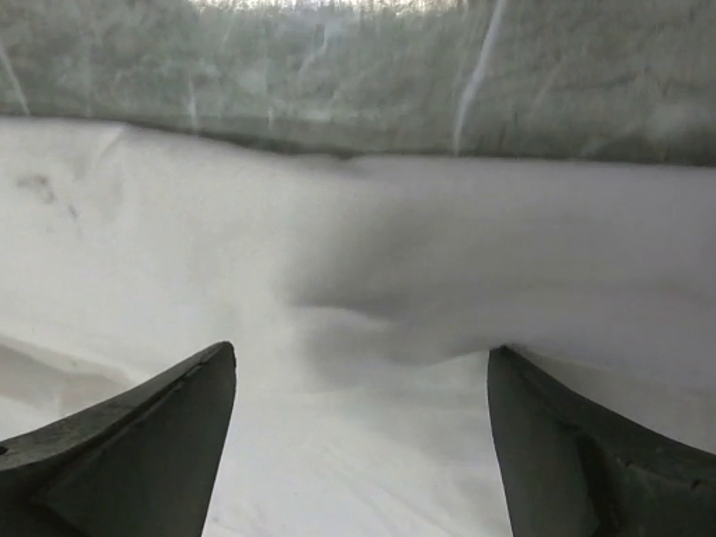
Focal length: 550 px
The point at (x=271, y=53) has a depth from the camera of 14.0 cm.
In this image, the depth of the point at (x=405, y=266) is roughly 14.5 cm.
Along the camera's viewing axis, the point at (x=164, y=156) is 16.3 cm out.
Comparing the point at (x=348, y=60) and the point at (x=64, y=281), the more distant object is the point at (x=64, y=281).
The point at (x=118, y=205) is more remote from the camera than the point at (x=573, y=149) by 5.6 cm.
